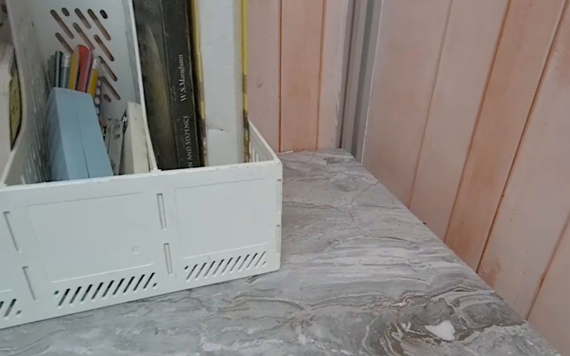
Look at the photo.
**Is pixel (67, 291) nearer the camera than pixel (428, 16) is? Reply YES or NO.**
YES

**What is the distance between the camera and pixel (99, 336)?**
~11.4 inches

**Give me the depth of pixel (209, 78).**
~13.1 inches

**depth from camera for pixel (540, 229)**
~12.2 inches

**What is the distance between the camera and pixel (456, 278)?**
~13.8 inches

**Measure the straight-line distance from pixel (456, 278) to pixel (67, 291).**
~11.6 inches

**Looking at this photo, what's the depth of pixel (536, 185)?**
~12.4 inches

